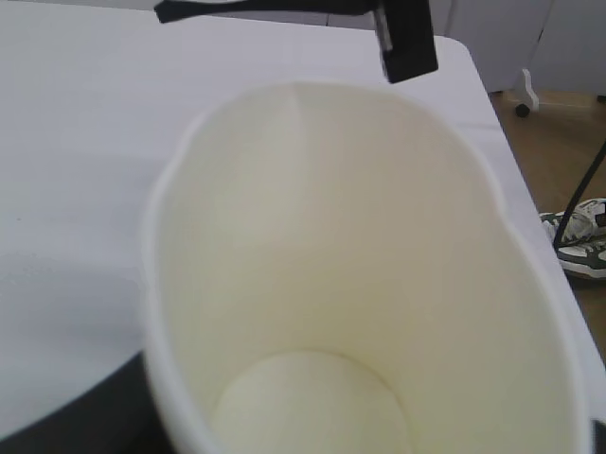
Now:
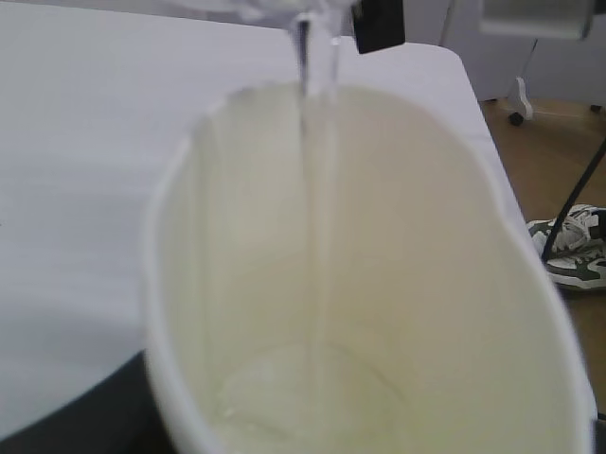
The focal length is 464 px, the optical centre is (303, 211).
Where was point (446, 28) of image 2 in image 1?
[451, 21]
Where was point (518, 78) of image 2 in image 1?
[524, 70]
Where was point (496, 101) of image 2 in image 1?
[502, 93]
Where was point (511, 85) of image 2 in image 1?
[517, 77]
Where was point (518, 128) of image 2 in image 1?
[524, 119]
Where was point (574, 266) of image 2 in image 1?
[584, 254]
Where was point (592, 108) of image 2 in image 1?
[598, 99]
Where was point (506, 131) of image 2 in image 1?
[513, 123]
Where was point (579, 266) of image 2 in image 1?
[590, 254]
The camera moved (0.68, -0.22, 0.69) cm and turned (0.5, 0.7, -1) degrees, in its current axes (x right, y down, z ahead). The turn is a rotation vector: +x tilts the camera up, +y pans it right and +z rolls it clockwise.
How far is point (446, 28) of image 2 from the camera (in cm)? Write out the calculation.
Same point in image 1: (451, 21)
Lens distortion: small
Corrected for the turn = (451, 21) rotated by (-0.5, -0.7, 1) degrees = (448, 29)
Disparity in x = 448 - 446 = 2 px, too small to triangulate
Estimated depth ≈ 153.5 cm
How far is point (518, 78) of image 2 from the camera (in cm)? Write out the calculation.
Same point in image 1: (524, 70)
Lens distortion: small
Corrected for the turn = (524, 70) rotated by (-0.5, -0.7, 1) degrees = (519, 79)
Disparity in x = 519 - 518 = 1 px, too small to triangulate
Estimated depth ≈ 165.6 cm
